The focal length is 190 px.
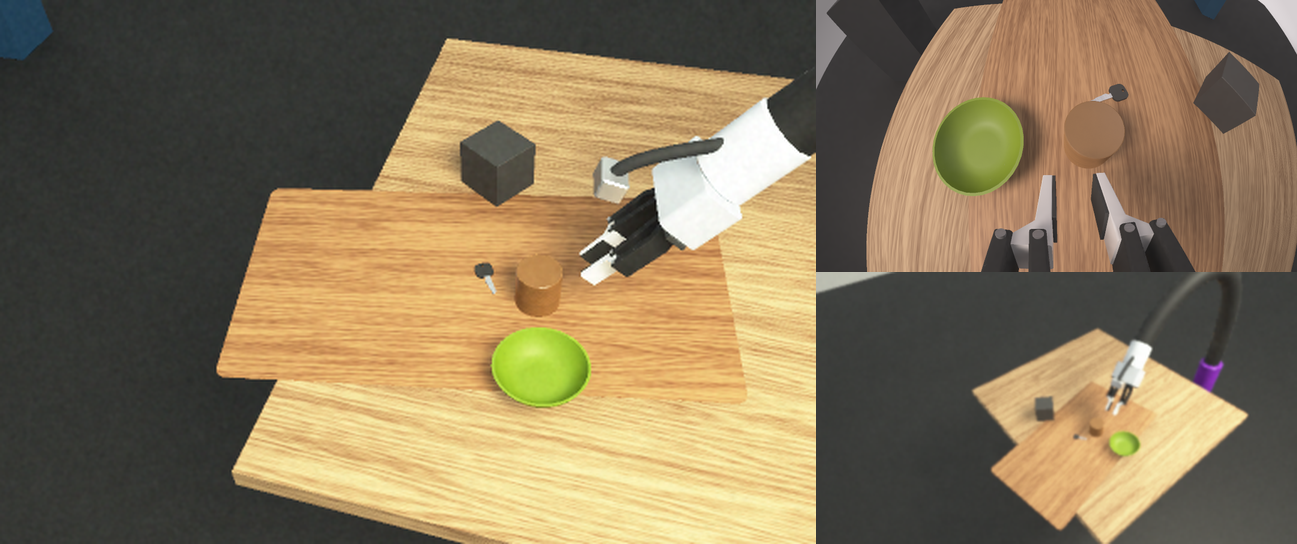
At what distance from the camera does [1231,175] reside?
186mm

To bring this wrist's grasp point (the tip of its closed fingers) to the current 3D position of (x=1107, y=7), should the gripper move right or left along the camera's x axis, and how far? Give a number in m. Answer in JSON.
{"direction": "right", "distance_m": 0.081}

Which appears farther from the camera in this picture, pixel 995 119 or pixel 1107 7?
pixel 1107 7

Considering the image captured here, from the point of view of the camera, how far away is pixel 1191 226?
0.17 metres

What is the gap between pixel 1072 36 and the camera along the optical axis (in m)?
0.26

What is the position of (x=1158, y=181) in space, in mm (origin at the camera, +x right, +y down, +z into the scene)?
(113, 50, 191)

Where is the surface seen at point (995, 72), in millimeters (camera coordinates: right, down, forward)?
(-82, -86, 243)

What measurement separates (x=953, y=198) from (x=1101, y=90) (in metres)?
0.22

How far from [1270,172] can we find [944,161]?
0.50 m

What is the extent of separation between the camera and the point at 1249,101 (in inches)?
5.75

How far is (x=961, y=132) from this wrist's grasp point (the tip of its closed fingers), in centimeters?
15.8

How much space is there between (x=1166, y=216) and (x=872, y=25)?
1311 millimetres

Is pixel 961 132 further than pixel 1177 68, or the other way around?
pixel 1177 68

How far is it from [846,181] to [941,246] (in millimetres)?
1768

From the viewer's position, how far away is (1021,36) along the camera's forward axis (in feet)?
0.87

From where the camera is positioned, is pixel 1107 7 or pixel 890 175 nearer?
pixel 890 175

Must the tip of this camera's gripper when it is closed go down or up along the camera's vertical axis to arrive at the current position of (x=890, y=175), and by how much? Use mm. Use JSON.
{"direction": "down", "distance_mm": 24}

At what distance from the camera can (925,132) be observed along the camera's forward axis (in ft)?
0.72

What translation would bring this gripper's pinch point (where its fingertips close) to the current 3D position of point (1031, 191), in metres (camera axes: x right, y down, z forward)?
(-0.036, 0.025, 0.078)

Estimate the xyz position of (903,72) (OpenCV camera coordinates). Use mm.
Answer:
(-1080, -445, 1004)

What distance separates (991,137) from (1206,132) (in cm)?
27.7

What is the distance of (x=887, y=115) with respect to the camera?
103.7cm

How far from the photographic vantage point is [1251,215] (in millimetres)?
163

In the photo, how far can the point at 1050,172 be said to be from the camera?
19.9 centimetres

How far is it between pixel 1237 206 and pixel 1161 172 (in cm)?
14.5
